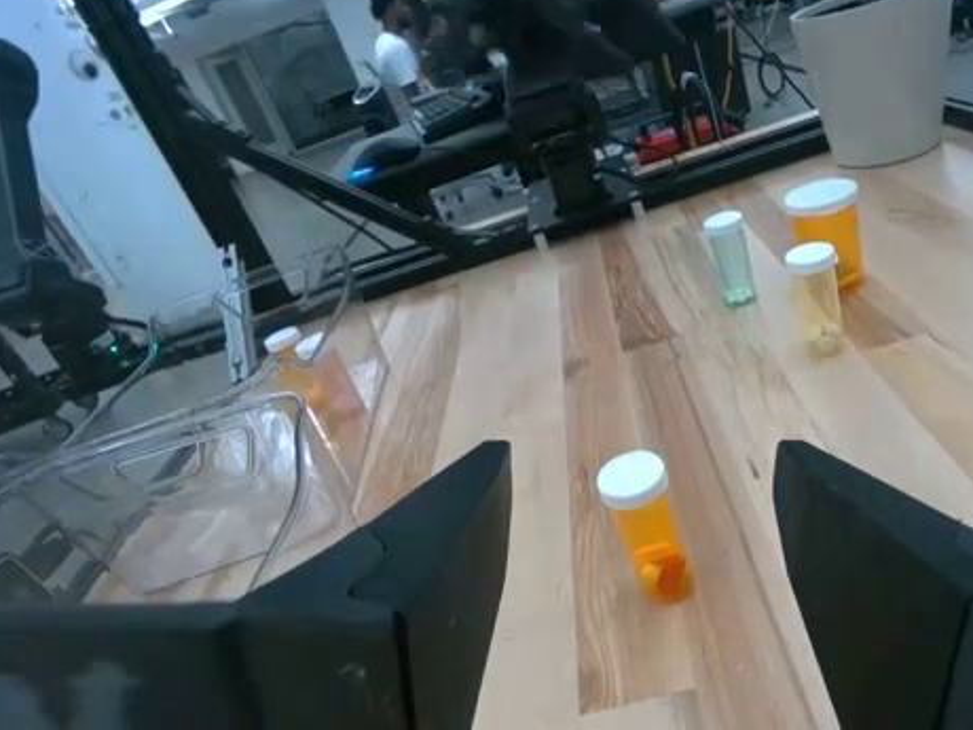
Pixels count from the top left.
To touch the small cap seen at <809, 257>, would the camera have to travel farther than the white cap seen at <631, 483> is from it?
Answer:
yes
Of the small cap seen at <809, 257> or the white cap seen at <631, 483>, which would a left-moving sweep hit last?
Answer:
the white cap
Which appears later when sweeping across the photo from right to left, the small cap seen at <809, 257> or the white cap seen at <631, 483>?
Answer:
the white cap
Which of the white cap seen at <631, 483> or the small cap seen at <809, 257> could a straight wire from the camera reach only using the longer length?
Answer:
the small cap
